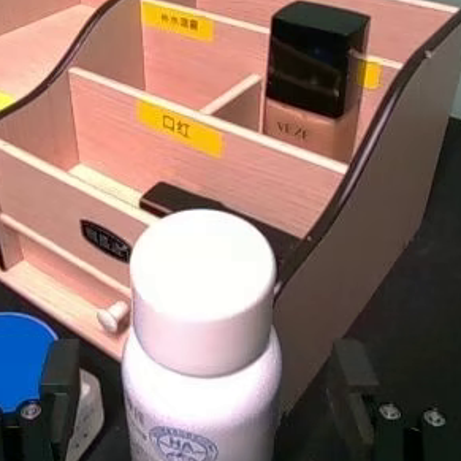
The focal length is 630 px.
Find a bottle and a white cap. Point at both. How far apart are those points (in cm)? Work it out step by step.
Bottle: pixel (203, 358), depth ~ 14.4 cm
White cap: pixel (203, 263), depth ~ 14.5 cm
Difference across the image ~ 2.2 cm
Depth difference = 14.5 - 14.4 = 0.1 cm
Straight-line distance = sqrt(difference across the image**2 + depth difference**2) = sqrt(2.2**2 + 0.1**2) = 2.2 cm
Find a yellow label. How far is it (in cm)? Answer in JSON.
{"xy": [189, 132], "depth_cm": 28.8}
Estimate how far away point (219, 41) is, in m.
0.330
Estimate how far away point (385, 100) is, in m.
0.242
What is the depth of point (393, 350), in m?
0.300
